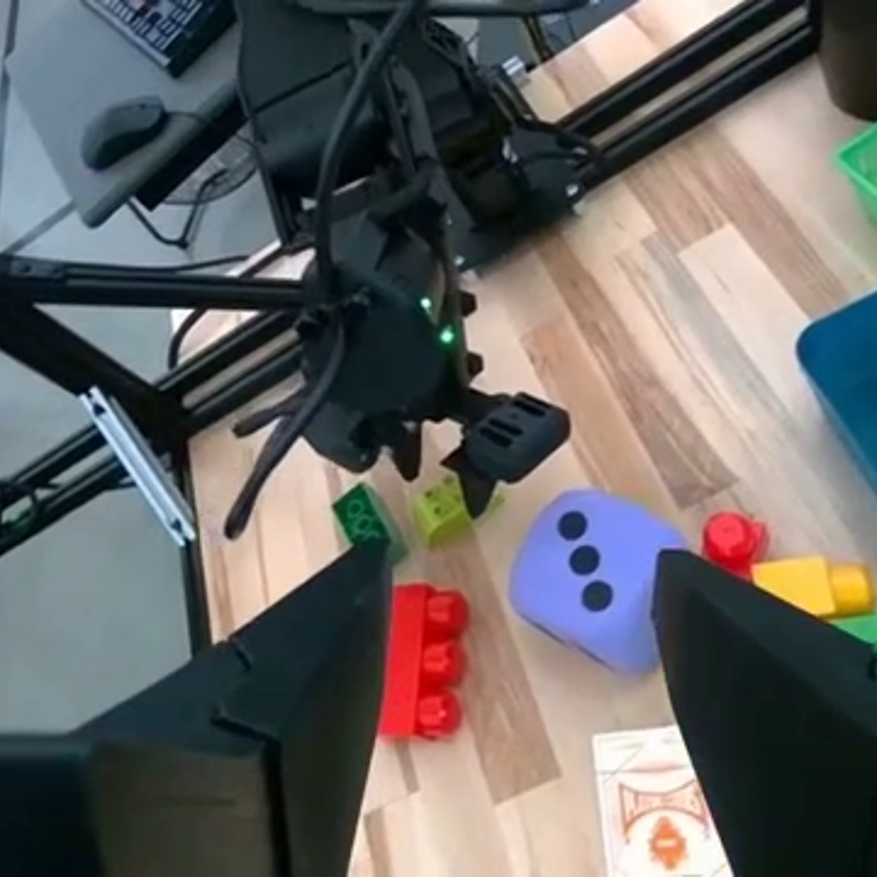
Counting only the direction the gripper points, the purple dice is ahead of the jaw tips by 28.6 centimeters.
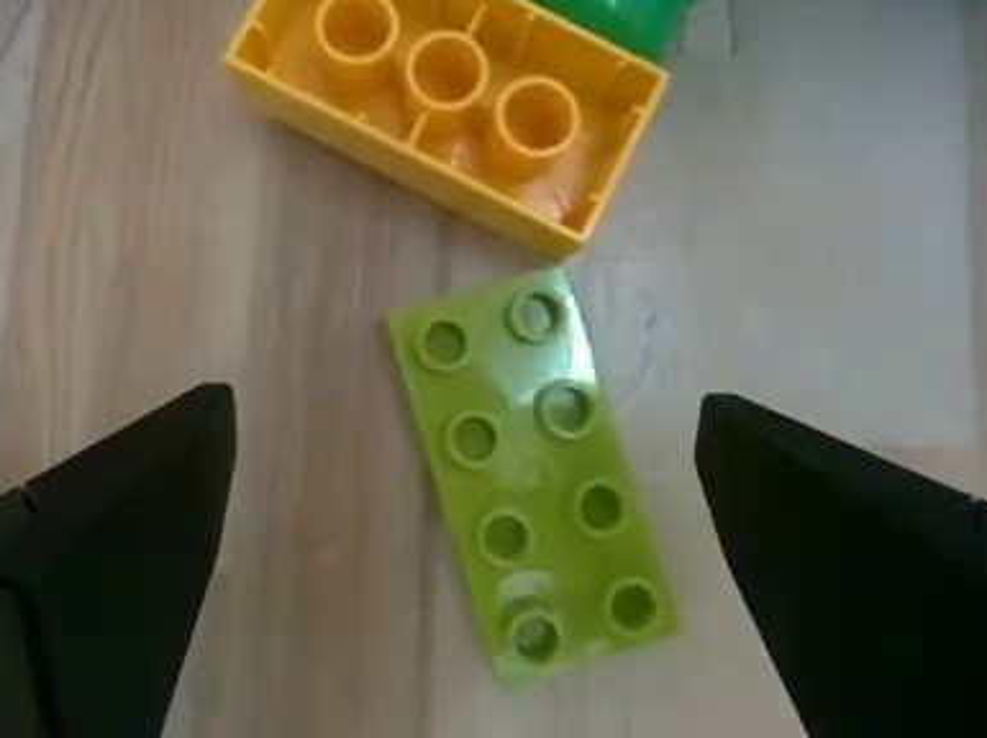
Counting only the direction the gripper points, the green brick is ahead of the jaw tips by 2.7 centimeters.
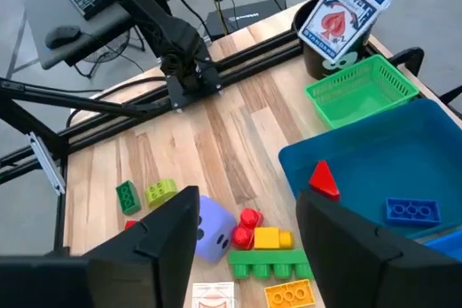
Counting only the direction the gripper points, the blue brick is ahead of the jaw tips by 26.1 centimeters.
